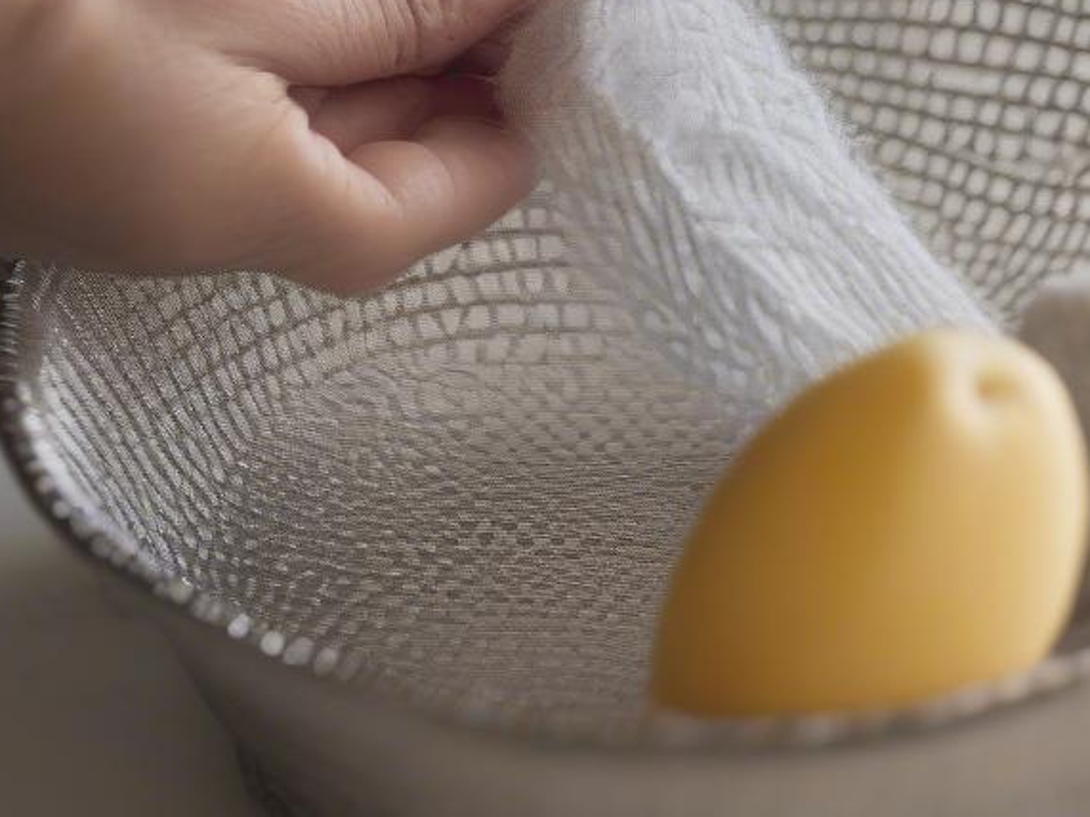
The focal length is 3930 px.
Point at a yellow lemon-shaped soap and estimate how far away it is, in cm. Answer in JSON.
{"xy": [884, 539], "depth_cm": 65.0}
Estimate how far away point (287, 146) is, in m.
0.73
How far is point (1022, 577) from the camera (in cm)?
65.6
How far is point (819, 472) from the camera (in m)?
0.66
